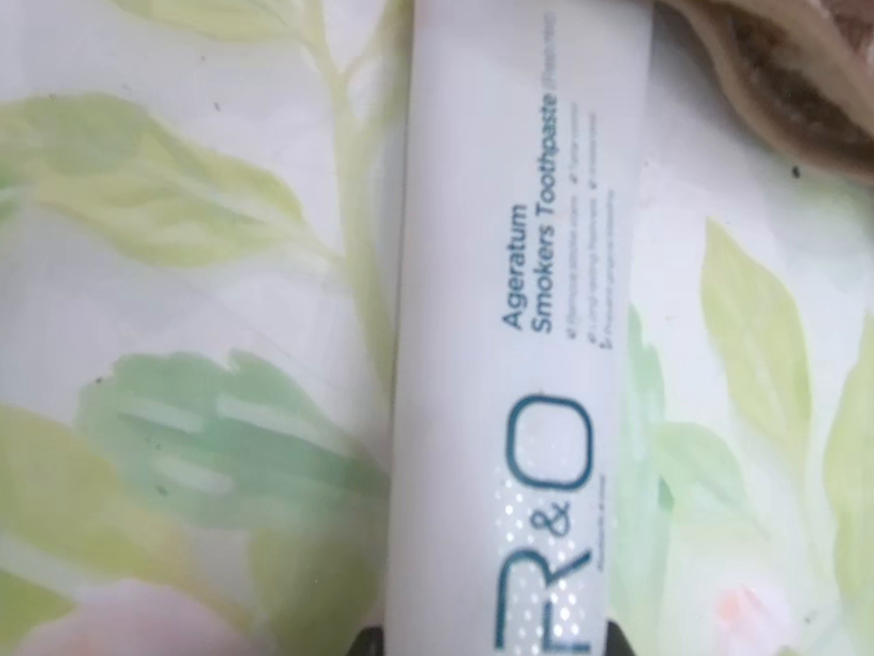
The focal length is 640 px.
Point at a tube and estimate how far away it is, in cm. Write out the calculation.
Location: (528, 50)
Edges: (396, 390), (618, 401)
Size in pixels = √((618 - 396)² + (401 - 390)²) = 222 px
Actual size ≈ 3.3 cm
Distance from the camera = focal length × actual size / size in pixels = 640 × 3.3 / 222 = 9.5 cm
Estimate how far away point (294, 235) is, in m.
0.096
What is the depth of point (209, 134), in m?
0.096
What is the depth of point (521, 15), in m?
0.105
